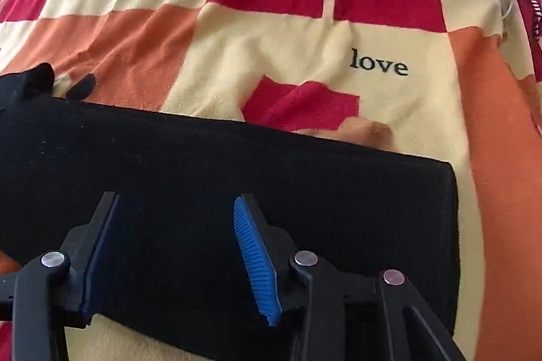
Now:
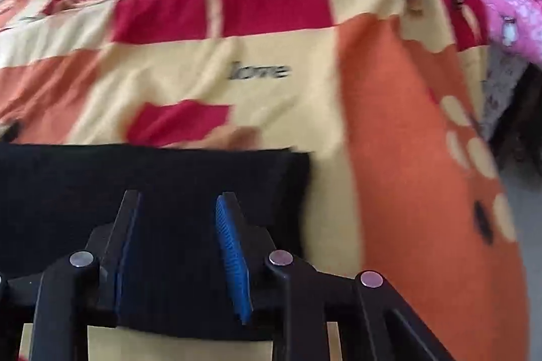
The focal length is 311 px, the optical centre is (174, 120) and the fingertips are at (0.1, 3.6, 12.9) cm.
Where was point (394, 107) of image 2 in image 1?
[506, 127]
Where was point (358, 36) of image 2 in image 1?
[470, 48]
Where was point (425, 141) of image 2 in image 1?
[533, 165]
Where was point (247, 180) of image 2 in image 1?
[416, 187]
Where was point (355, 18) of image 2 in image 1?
[466, 29]
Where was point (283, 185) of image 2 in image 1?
[451, 197]
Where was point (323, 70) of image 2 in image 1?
[446, 76]
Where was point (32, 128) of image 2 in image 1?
[109, 87]
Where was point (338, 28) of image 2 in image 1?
[451, 35]
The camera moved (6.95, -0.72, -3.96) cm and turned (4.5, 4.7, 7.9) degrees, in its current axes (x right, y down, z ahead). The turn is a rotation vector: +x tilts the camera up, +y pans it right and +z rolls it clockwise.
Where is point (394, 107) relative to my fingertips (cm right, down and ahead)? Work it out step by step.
In image 1: (506, 127)
Lens distortion: too large to triangulate
Depth ≈ 18.3 cm
Right of the camera ≈ 15.8 cm
Down from the camera ≈ -0.9 cm
From the fingertips = (right, down, depth) - fingertips = (15.8, -0.9, 18.3) - (0.1, 3.6, 12.9) = (15.7, -4.5, 5.4) cm
Between the fingers? no
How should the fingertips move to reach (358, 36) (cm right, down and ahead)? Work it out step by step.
In image 1: (470, 48)
Lens distortion: too large to triangulate
Depth ≈ 23.6 cm
Right of the camera ≈ 16.4 cm
Down from the camera ≈ -7.5 cm
From the fingertips = (right, down, depth) - fingertips = (16.4, -7.5, 23.6) - (0.1, 3.6, 12.9) = (16.3, -11.1, 10.7) cm
Between the fingers? no
